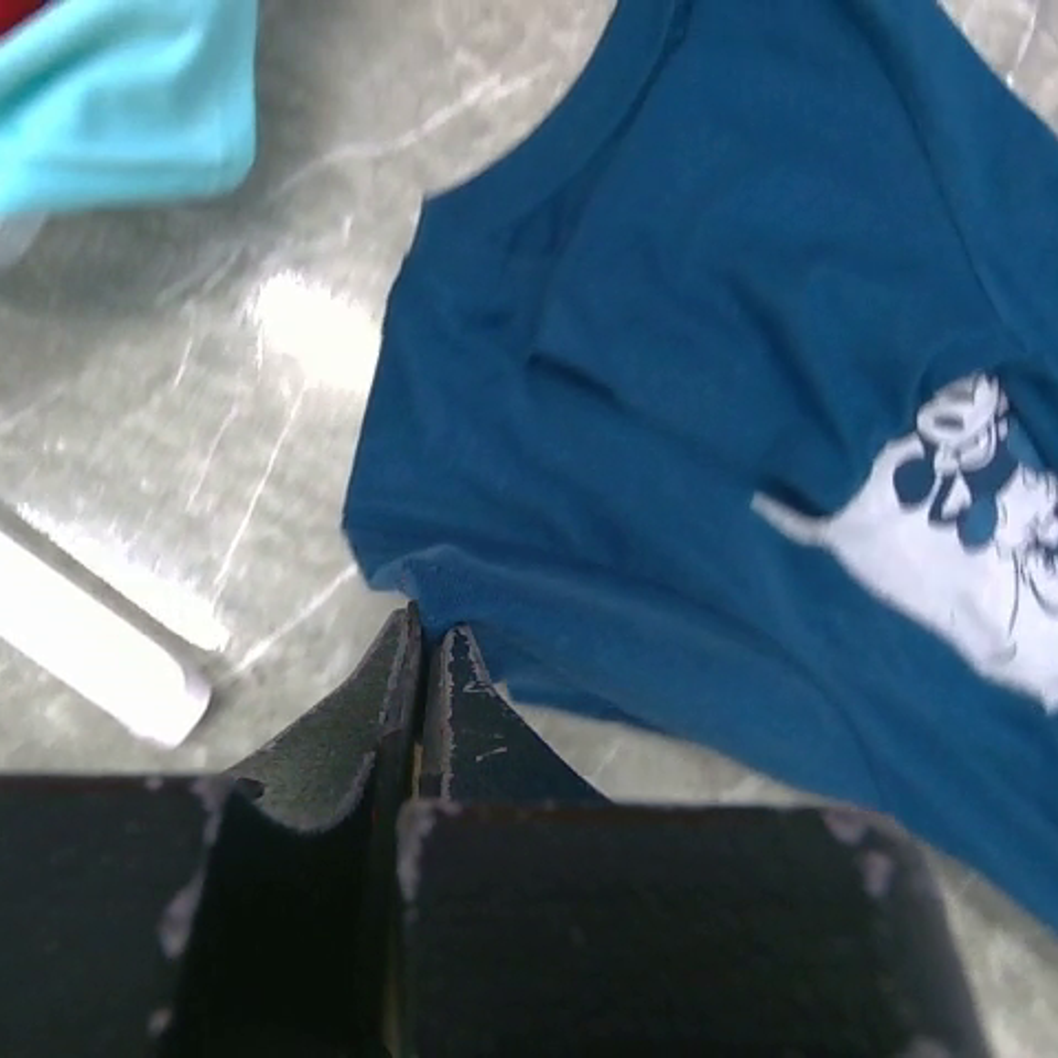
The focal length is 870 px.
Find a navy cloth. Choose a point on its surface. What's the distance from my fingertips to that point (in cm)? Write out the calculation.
Where the fingertips would meet: pixel (434, 637), depth: about 14.9 cm
Navy cloth: pixel (772, 419), depth: about 35.9 cm
Forward = object depth - fingertip depth = 35.9 - 14.9 = 21.0 cm
Right of the fingertips: about 13.3 cm
Down from the fingertips: about -6.6 cm
Total distance = sqrt(forward^2 + right^2 + down^2) = sqrt(21.0^2 + 13.3^2 + (-6.6)^2) = 25.7 cm
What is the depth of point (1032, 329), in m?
0.368
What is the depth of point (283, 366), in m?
0.345
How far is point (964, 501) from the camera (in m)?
0.377
